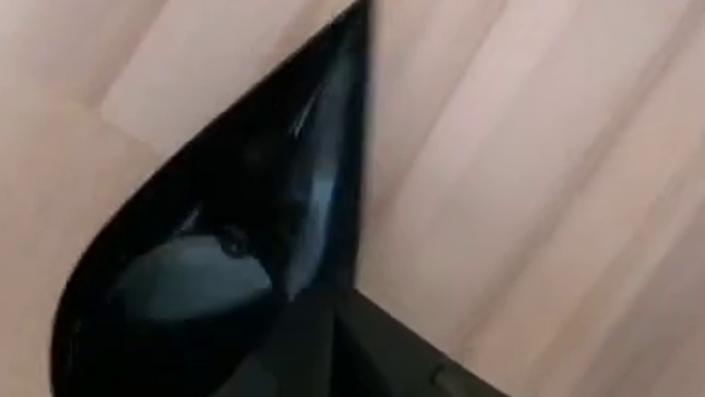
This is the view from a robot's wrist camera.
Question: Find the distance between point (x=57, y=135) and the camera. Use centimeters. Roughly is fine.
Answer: 11 cm.

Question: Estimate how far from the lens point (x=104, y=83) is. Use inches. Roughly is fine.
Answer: 4 in.

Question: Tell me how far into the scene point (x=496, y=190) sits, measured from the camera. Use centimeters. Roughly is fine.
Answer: 13 cm.

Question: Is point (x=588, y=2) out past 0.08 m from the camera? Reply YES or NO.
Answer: YES.

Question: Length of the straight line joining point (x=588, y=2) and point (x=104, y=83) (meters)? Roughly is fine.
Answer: 0.10 m.

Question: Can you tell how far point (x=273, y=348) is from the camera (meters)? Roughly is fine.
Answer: 0.08 m.

